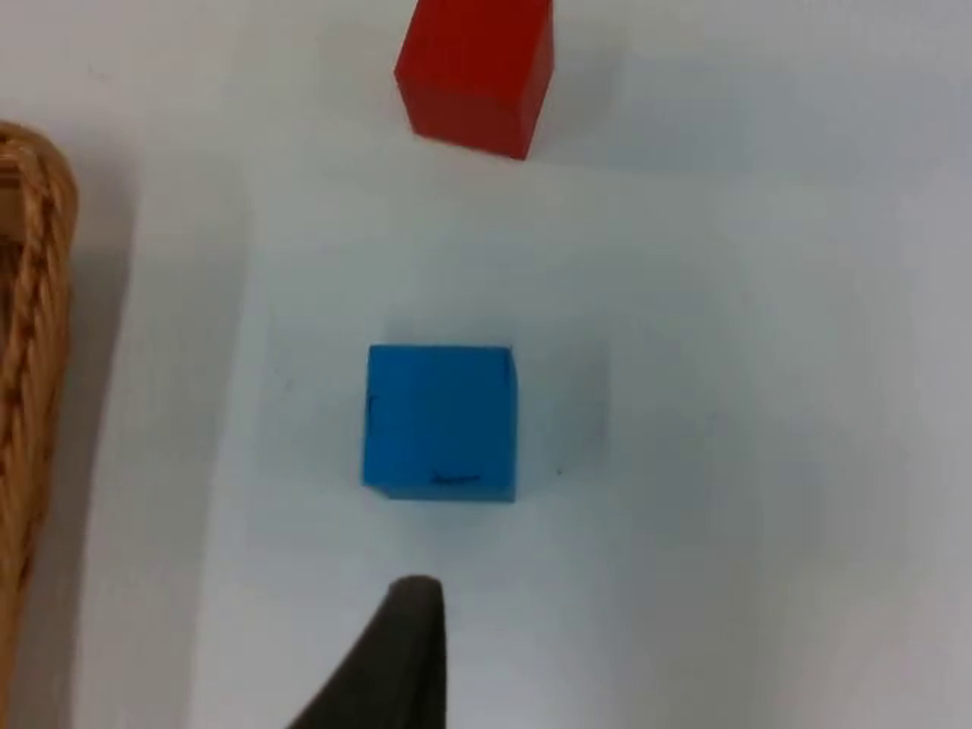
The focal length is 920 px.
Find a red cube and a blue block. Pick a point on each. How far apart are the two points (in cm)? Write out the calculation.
Red cube: at (474, 69), depth ≈ 34.1 cm
Blue block: at (441, 410), depth ≈ 30.6 cm
Offset across the image ≈ 12.5 cm
Depth offset = 34.1 - 30.6 = 3.5 cm
Distance = sqrt(offset across the image^2 + depth offset^2) = sqrt(12.5^2 + 3.5^2) = 13.0 cm
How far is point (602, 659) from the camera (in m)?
0.330
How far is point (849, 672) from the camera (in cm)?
32.3
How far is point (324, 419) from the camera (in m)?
0.361
